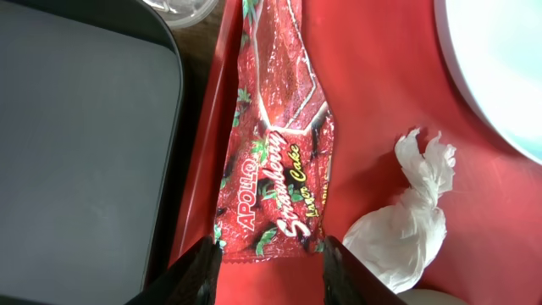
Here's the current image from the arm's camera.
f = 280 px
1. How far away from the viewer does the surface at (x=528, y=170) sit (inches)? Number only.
5.4
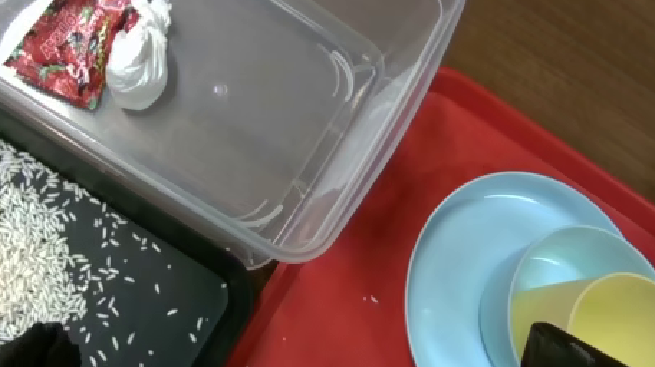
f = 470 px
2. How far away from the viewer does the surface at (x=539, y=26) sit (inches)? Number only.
15.9
